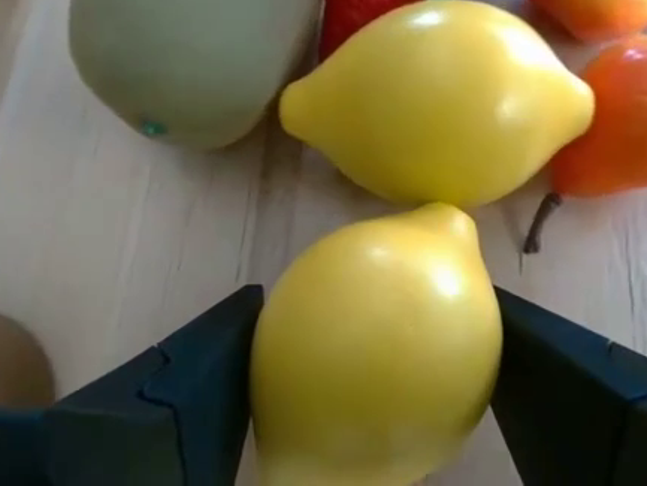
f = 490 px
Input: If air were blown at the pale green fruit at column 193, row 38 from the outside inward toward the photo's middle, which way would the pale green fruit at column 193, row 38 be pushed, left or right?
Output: Right
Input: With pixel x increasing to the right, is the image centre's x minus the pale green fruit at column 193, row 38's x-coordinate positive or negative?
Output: Positive
